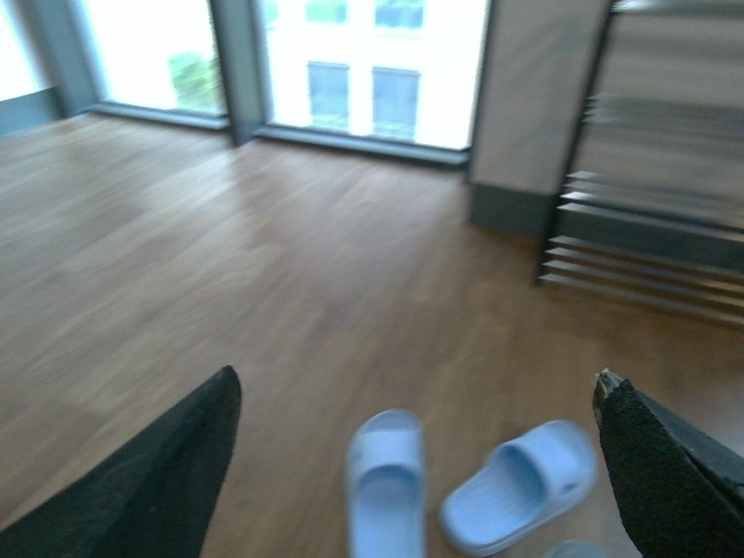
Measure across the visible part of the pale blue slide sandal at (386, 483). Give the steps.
Actual size ≈ 10.2 cm
Opposite edges: (347, 483), (424, 483)
Size in the image = 424 − 347 = 77 px
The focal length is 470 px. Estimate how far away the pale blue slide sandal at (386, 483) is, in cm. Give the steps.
Depth = focal length × actual size / size in the image = 470 × 10.2 / 77 = 62.3 cm
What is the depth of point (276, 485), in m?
0.625
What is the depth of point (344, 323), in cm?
89.1
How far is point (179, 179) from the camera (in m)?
1.491
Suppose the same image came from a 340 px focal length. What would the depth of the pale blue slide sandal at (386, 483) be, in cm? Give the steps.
Depth = focal length × actual size / size in the image = 340 × 10.2 / 77 = 45.0 cm
